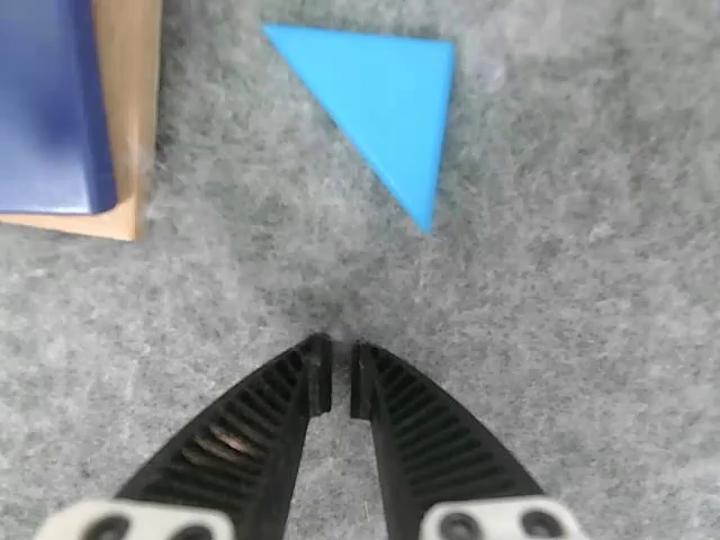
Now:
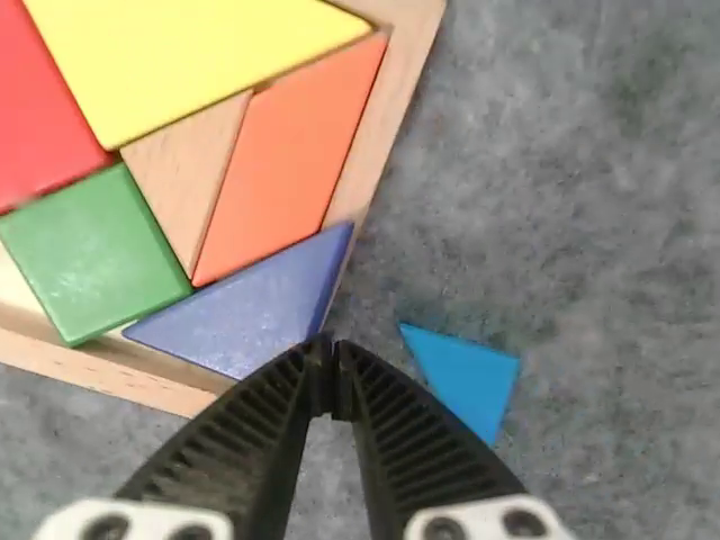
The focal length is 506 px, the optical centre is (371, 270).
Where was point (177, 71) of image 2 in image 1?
out of view
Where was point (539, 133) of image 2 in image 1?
out of view
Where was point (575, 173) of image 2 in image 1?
out of view
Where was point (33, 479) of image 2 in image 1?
out of view
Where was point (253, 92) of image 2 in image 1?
out of view
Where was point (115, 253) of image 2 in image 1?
out of view
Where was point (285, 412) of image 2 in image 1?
on the gripper
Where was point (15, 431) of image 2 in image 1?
out of view
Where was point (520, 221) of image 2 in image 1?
out of view
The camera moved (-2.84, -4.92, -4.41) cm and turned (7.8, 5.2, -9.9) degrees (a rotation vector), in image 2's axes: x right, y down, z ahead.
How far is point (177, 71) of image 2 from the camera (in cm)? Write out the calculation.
Match in image 1: out of view, so can't triangulate
Estimated depth ≈ 11.6 cm
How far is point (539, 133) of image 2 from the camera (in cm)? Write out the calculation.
Match in image 1: out of view, so can't triangulate
Estimated depth ≈ 13.5 cm
